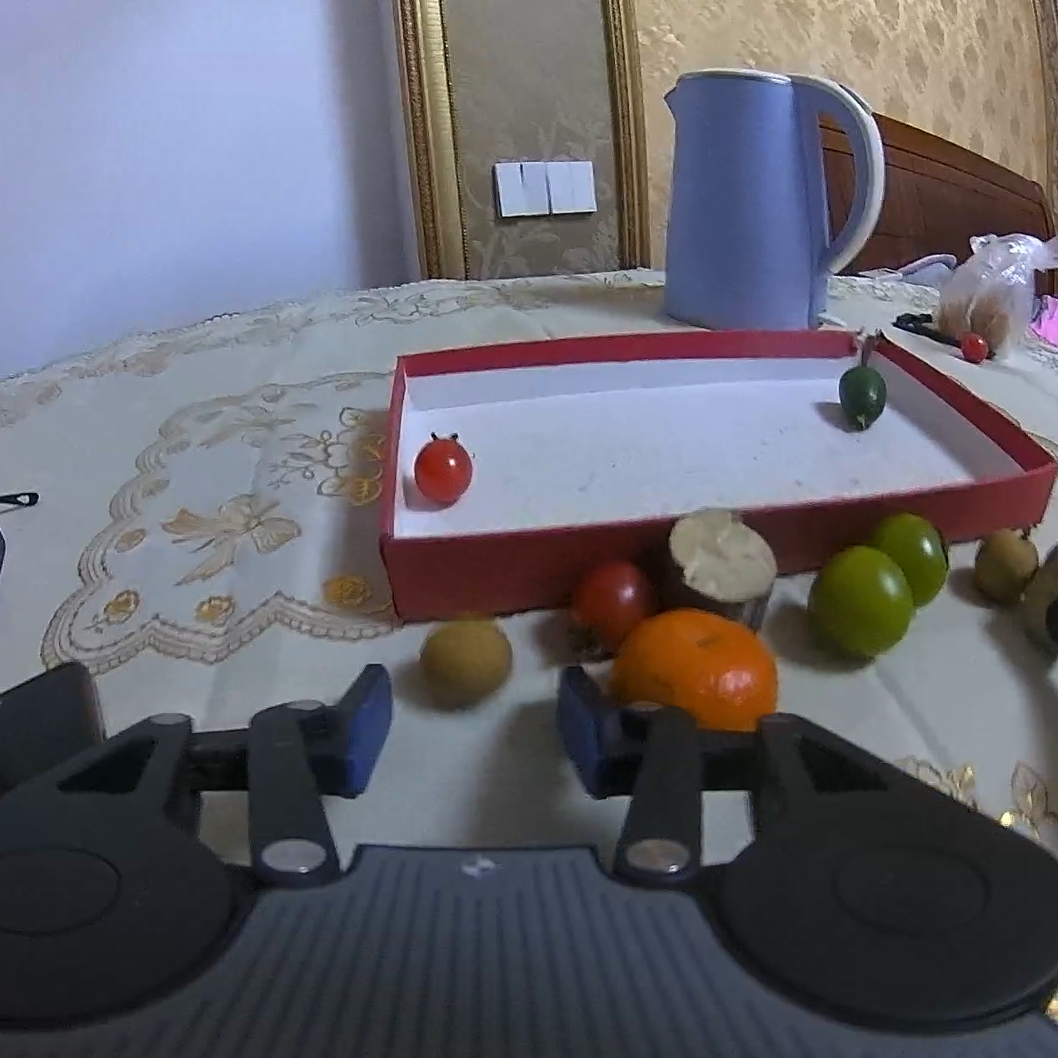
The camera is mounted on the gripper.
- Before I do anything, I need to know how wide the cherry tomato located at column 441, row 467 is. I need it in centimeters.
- Roughly 2.4 cm.
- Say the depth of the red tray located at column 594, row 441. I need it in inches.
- Maybe 12.0 in.
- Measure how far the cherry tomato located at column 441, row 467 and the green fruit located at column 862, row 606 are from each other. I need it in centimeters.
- Best guess: 16.9 cm.
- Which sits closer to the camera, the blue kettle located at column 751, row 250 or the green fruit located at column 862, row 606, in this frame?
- The closer one is the green fruit.
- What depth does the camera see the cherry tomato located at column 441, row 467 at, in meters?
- It's 0.256 m away.
